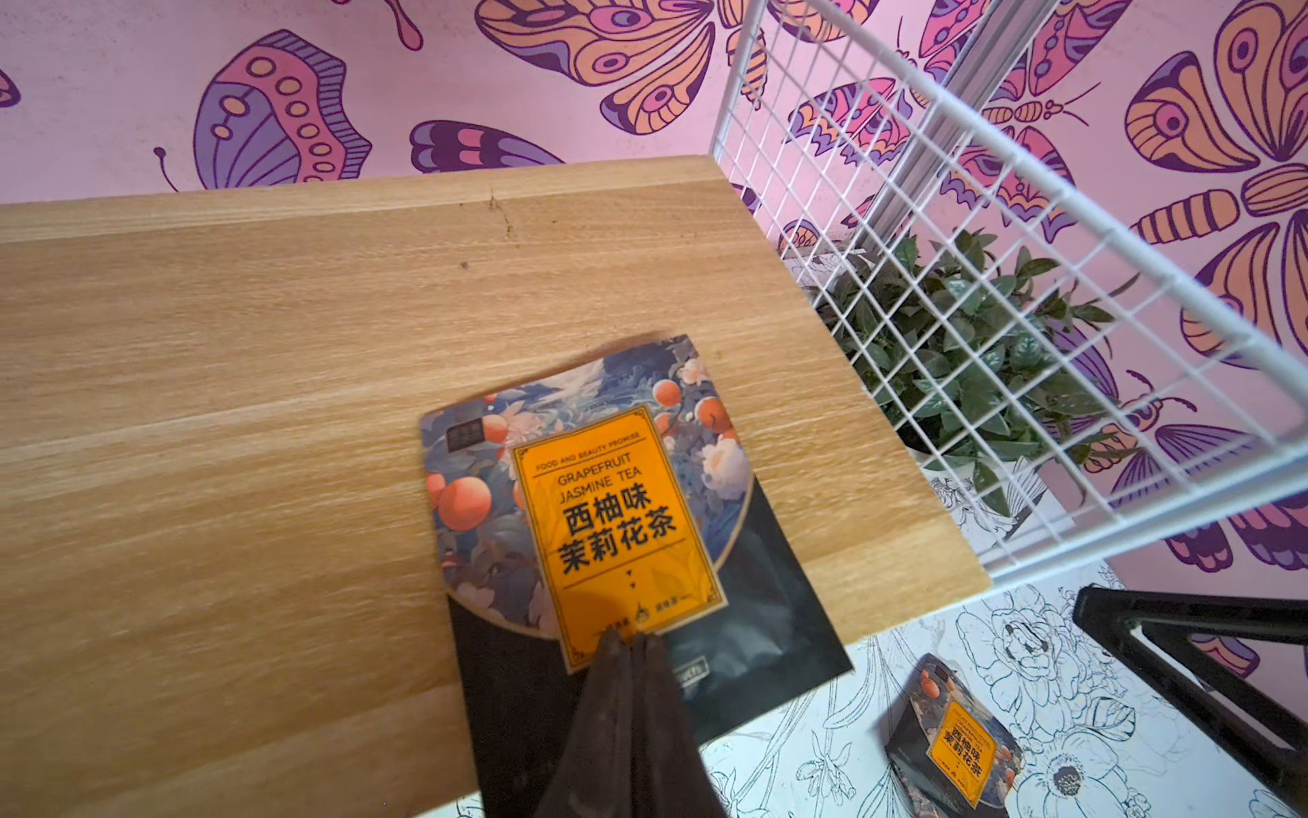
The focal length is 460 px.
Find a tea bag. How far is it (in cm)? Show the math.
Pixel: (601, 495)
Edge pixels: (452, 626), (765, 496)
Apparent size = sqrt((765 - 452)^2 + (626 - 496)^2) = 339 px
True size ≈ 7.5 cm
Distance from the camera = focal length * true size / apparent size = 460 * 7.5 / 339 = 10.2 cm
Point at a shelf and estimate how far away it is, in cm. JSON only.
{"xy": [283, 339], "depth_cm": 13.9}
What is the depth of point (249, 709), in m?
0.090
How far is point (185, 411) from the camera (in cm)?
12.4
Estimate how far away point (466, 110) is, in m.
0.380
